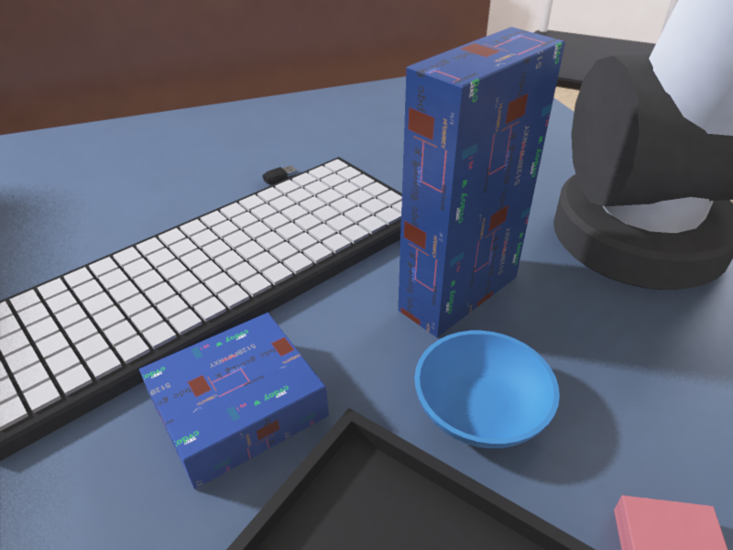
If I'm looking through this camera, how far away is the keyboard at (180, 292)? Answer in a sentence. -> It's roughly 16.5 in from the lens.
Need to know the nearer one: the bowl at (486, 389) or the plug at (278, 174). Answer in a sentence. -> The bowl is nearer.
What distance separates the box at (234, 397) from the camera? Answer in a sentence. -> The camera is 12.9 in from the box at (234, 397).
Estimate how far from the lens point (487, 549) is. Tell me briefly. -> Depth: 11.3 in.
Tell me if point (594, 140) is beyond 8 in from the camera. True or false? -> true
Please report the distance between the lens and point (398, 545). Tell me briefly. -> 11.4 in from the camera.
Compute the depth of point (148, 189) in camera coordinates. Answer in a sentence. -> It's roughly 21.8 in from the lens.
